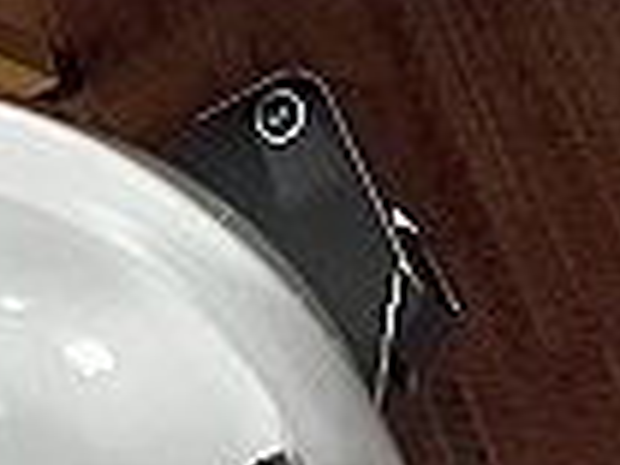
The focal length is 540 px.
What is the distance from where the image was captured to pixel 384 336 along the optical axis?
0.51 metres

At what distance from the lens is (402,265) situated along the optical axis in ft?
1.69

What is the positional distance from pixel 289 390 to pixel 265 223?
0.42 meters

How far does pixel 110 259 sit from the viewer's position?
0.525 ft

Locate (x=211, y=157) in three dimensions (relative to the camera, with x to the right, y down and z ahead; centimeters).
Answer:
(-10.9, -8.3, 58.9)

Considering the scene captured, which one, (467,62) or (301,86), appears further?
(467,62)

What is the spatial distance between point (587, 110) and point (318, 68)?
369 mm

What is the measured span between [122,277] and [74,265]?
16mm

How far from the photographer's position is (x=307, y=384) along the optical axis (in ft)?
0.46

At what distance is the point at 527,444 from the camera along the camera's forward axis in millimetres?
768

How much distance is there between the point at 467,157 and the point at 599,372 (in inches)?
12.88

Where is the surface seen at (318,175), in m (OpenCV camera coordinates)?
(0.008, -0.057, 0.546)

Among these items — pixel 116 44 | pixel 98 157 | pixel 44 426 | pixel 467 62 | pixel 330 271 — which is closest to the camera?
pixel 98 157

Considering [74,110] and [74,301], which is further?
[74,110]

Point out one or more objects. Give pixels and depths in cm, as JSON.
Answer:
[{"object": "dark wooden floor", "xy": [605, 187], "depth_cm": 74.9}]

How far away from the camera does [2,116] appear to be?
131 millimetres

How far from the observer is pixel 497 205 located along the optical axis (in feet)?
2.56

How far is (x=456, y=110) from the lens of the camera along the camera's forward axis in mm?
796
